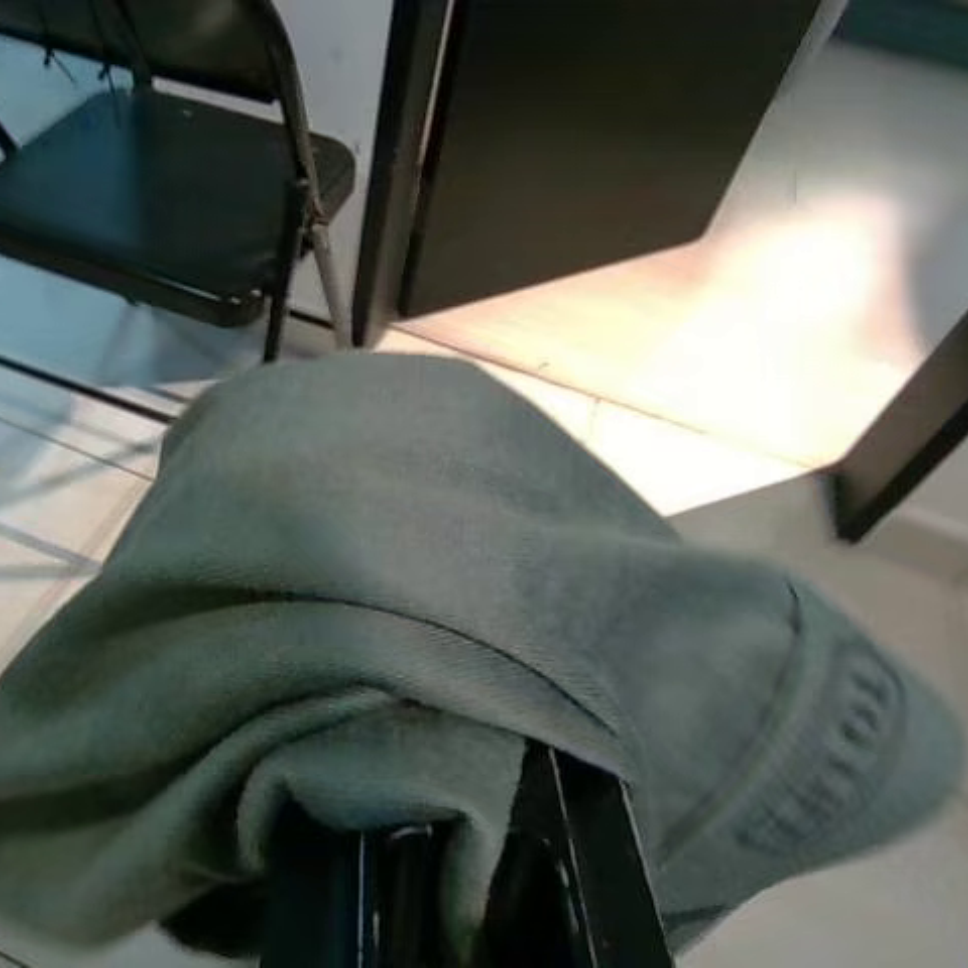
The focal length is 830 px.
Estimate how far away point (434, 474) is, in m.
0.102
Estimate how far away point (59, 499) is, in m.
1.091
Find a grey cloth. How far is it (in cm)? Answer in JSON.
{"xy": [376, 579], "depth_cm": 8.0}
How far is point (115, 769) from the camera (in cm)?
9.0
